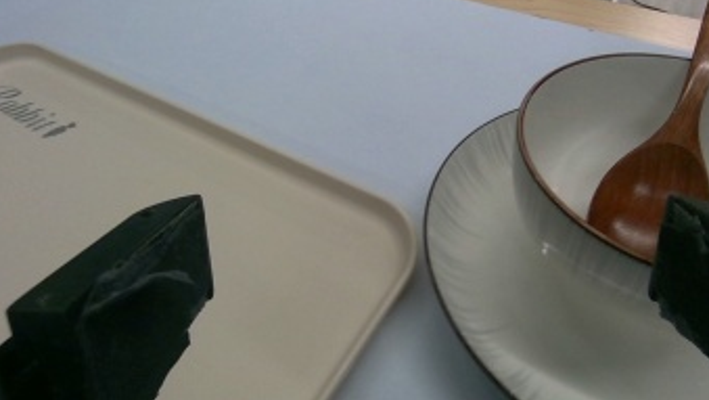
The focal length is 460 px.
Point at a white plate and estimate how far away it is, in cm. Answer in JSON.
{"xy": [567, 336], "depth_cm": 18.4}
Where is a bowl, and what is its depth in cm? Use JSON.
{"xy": [599, 105], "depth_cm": 20.9}
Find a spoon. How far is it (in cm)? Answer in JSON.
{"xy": [659, 170], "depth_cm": 18.0}
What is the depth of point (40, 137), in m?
0.290
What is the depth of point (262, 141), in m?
0.264
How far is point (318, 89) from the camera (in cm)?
31.8
